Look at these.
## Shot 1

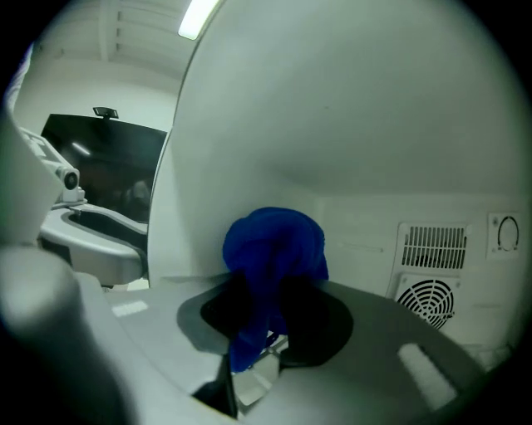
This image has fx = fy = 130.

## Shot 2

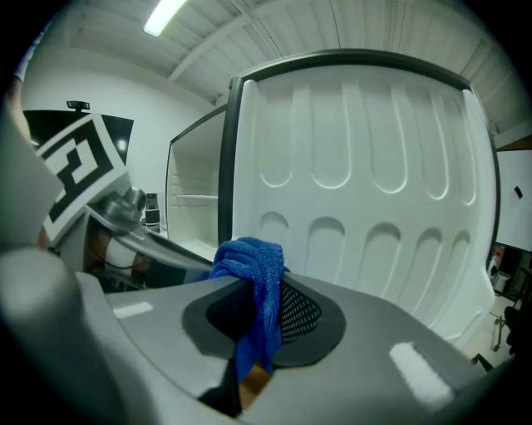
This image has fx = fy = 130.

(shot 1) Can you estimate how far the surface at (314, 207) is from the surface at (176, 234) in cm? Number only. 17.8
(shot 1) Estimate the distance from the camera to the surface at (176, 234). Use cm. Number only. 7.4
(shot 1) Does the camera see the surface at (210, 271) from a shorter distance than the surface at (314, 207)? yep
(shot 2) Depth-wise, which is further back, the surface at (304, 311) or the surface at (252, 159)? surface at (252, 159)
